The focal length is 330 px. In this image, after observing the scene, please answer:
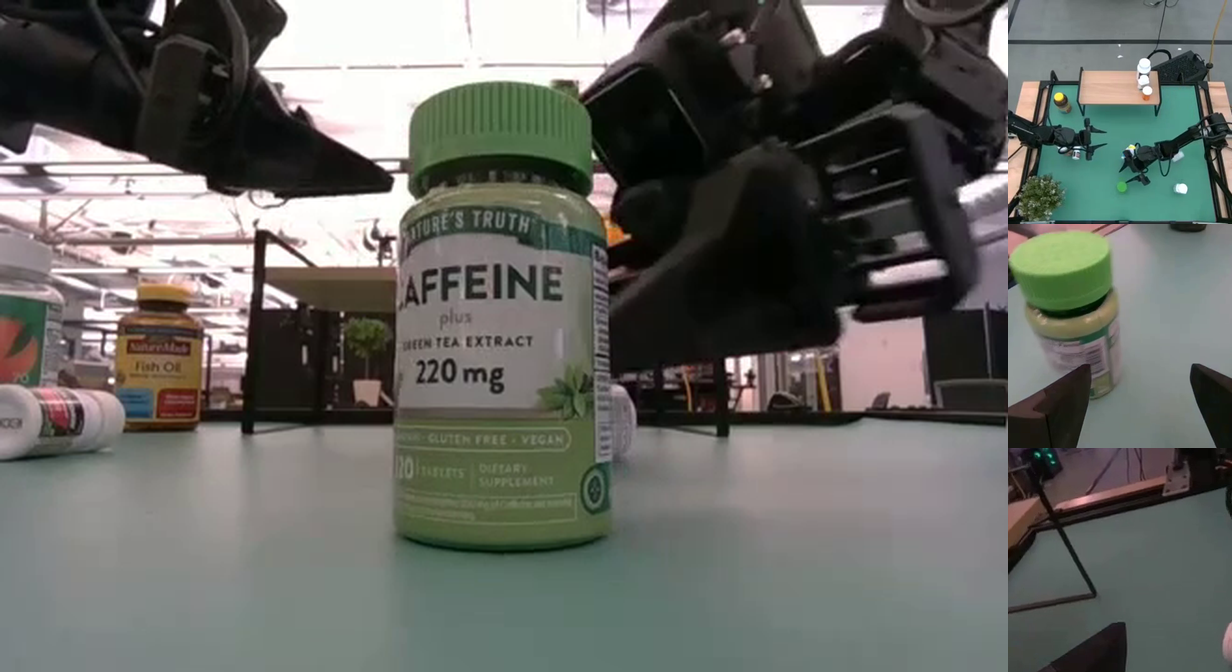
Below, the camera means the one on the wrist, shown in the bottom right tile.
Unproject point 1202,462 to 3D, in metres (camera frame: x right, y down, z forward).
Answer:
(0.150, -0.177, 0.586)

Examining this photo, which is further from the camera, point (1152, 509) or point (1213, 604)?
point (1152, 509)

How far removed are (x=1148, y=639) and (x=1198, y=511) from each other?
27.8 centimetres

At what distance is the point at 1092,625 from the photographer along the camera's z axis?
1.281 ft

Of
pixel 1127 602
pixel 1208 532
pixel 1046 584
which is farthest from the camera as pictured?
pixel 1046 584

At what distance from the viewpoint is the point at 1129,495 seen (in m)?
0.680

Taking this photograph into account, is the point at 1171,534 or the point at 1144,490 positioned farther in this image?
the point at 1144,490

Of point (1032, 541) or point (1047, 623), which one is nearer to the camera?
point (1047, 623)

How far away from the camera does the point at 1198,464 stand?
59.0cm

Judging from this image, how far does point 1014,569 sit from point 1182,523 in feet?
0.998

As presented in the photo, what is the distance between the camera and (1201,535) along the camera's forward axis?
470mm

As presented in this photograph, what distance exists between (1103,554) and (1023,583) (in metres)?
0.137

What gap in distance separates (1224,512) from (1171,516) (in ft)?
0.307

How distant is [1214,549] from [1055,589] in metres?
0.236

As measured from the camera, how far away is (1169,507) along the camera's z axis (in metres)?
0.593

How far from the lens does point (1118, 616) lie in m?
0.387

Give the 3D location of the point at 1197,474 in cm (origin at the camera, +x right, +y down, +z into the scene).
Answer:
(14.3, -15.7, 59.4)

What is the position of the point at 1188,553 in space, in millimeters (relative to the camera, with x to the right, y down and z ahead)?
(95, -8, 443)

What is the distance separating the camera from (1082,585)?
47.4 cm

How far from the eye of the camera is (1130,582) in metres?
0.437

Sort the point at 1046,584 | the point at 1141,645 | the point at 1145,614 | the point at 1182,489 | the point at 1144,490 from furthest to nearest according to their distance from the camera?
1. the point at 1144,490
2. the point at 1182,489
3. the point at 1046,584
4. the point at 1145,614
5. the point at 1141,645

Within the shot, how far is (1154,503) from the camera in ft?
2.055

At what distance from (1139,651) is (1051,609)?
170 millimetres
